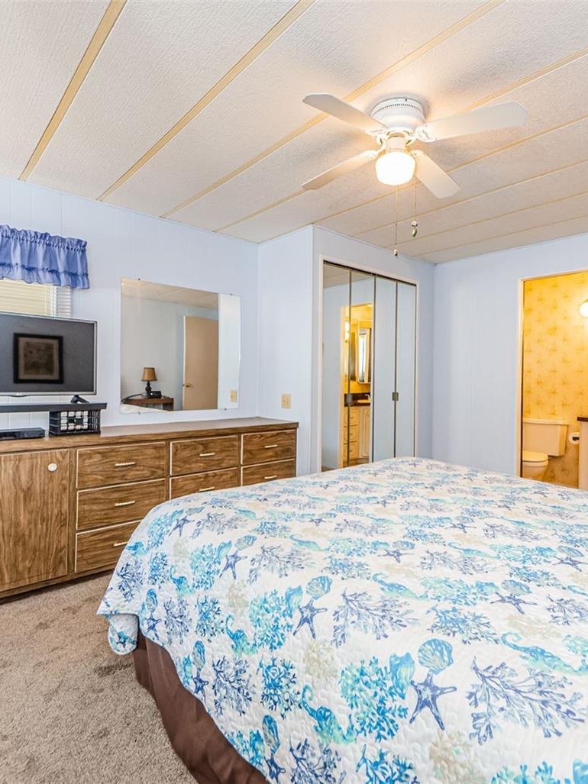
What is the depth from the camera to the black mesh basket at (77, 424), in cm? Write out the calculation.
Edges: (48, 423), (100, 422)
True size across the view ~ 30.5 cm
Size in pixels = sqrt((100 - 48)**2 + (423 - 422)**2) = 52 px
Focal length ~ 450 px
Distance from the camera = focal length * true size / size in pixels = 450 * 30.5 / 52 = 263.9 cm
